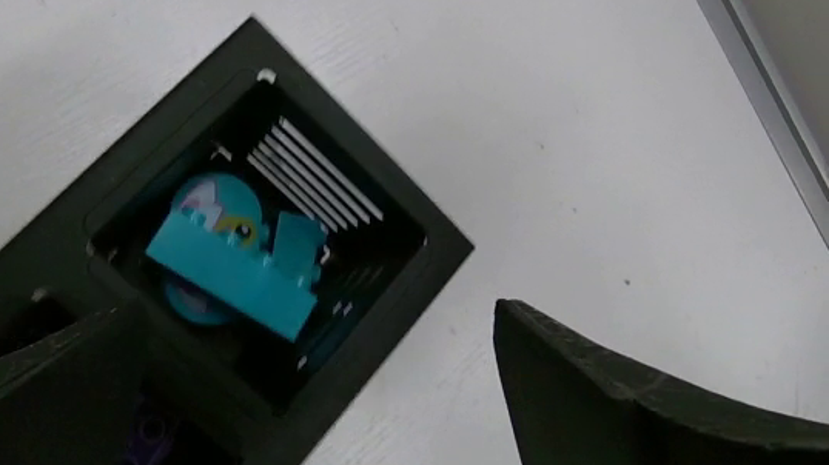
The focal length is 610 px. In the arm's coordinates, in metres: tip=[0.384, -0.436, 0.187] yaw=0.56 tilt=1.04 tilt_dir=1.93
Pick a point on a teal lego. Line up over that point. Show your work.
Teal lego: at (236, 264)
Spot straight below the gripper: (259, 315)
Offset right in the image ≈ -0.009 m
Offset up in the image ≈ 0.018 m
Image right, in the arm's axes = (cos(yaw), sin(yaw)) = (cos(0.56), sin(0.56)) = (0.847, 0.531)
Image up, in the arm's axes = (-sin(yaw), cos(yaw)) = (-0.531, 0.847)
Move = offset right × image right + offset up × image up = -0.009 × (0.847, 0.531) + 0.018 × (-0.531, 0.847) = (-0.017, 0.010) m
Target = tip + move = (0.384, -0.436) + (-0.017, 0.010) = (0.367, -0.426) m
Length of the move = √((-0.017)² + 0.010²) = 0.01972 m
Lined up to begin with (within 0.02 m)? 0.01972 < 0.02, so yes
